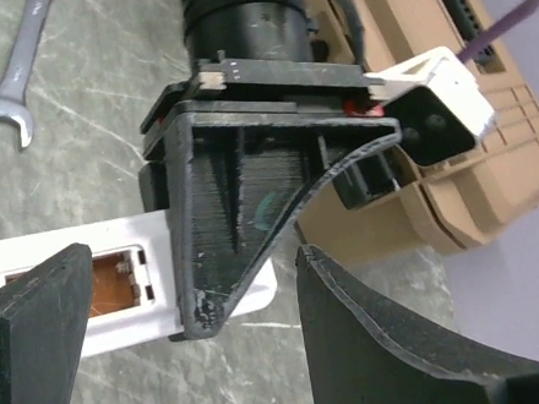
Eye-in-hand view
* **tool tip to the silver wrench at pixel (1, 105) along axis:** 10 inches
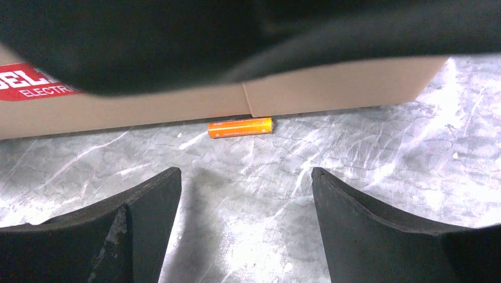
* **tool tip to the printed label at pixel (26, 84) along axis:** 1 inch
